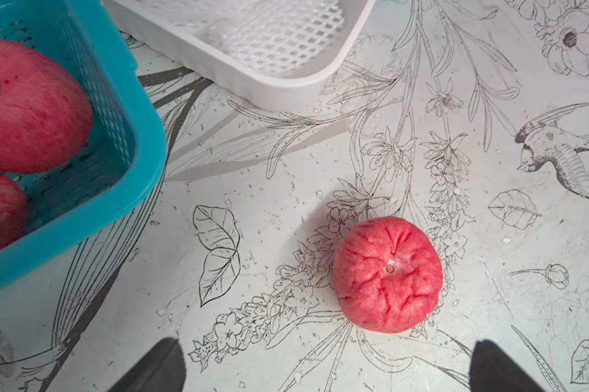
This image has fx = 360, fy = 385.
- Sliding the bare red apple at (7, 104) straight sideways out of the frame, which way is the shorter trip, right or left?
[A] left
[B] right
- A
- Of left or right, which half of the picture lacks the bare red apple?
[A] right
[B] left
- A
